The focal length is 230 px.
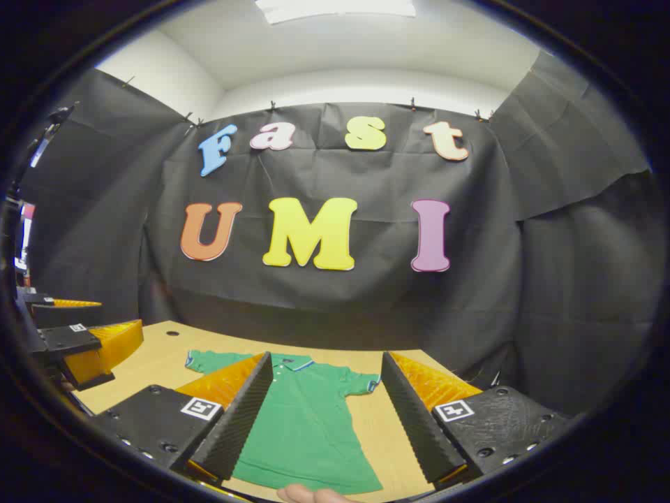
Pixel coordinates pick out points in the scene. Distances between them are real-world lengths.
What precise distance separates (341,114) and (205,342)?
4.629 feet

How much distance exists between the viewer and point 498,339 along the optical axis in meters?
0.656

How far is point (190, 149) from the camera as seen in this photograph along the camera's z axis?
3.405 feet

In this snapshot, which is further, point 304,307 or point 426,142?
point 426,142

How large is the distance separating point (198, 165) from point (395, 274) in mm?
1199

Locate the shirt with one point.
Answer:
[301, 426]

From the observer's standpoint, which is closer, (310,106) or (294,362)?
(294,362)

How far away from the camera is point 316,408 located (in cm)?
38.6

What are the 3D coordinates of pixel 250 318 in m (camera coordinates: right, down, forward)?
(-0.335, 0.303, 0.806)

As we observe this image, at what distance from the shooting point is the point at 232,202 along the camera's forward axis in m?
0.928

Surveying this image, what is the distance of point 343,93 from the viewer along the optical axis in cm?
111.1

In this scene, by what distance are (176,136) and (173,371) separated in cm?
154.8

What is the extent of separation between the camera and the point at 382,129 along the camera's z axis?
3.230ft

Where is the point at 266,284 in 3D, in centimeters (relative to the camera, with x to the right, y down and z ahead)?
(-26.3, 14.5, 82.7)

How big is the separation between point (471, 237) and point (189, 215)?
128.6cm

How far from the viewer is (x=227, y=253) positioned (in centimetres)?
86.2

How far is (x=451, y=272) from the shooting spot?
30.43 inches

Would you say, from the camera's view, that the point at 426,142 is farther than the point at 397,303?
Yes
